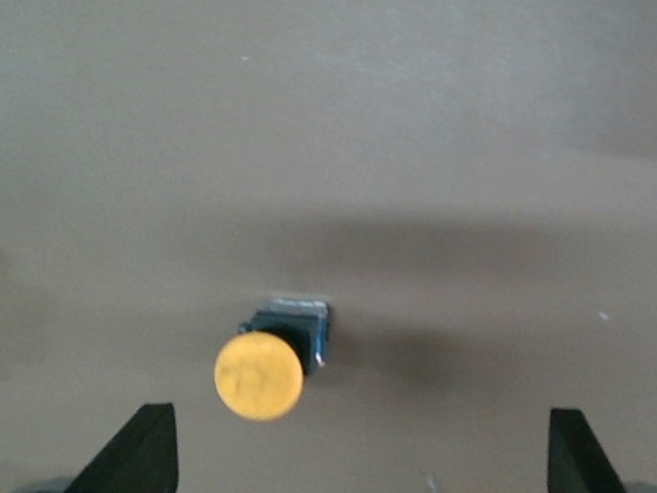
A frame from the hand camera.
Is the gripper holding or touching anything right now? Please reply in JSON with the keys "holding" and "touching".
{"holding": null, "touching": null}
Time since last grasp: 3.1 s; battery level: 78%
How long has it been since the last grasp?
It has been 3.1 s since the last grasp.
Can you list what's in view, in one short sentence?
There is a small dark object with a round yellow-orange end on a plain greyish-brown surface, and two dark gripper fingers at the bottom edge.
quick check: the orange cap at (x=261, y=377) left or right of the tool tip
Left
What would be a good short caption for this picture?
Gripper above a small yellow-topped object
